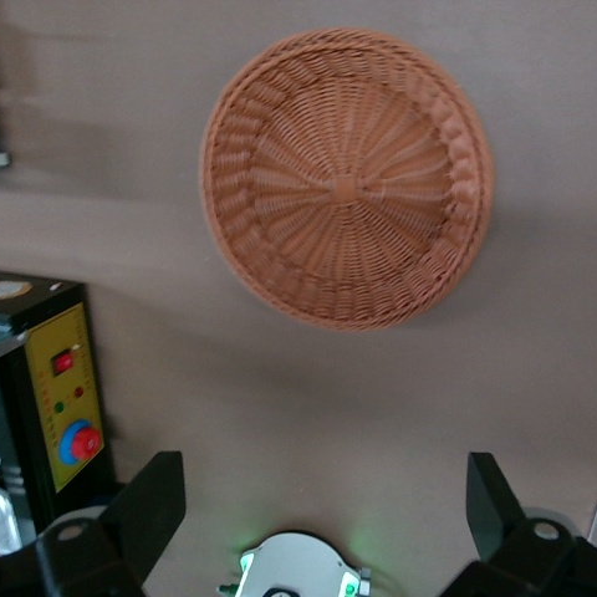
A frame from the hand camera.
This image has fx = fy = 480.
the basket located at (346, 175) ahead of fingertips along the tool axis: 37.6 cm
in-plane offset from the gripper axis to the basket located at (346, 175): left by 0.6 cm, up by 12.9 cm
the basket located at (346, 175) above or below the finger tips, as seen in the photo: above
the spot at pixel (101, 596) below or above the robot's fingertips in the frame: below
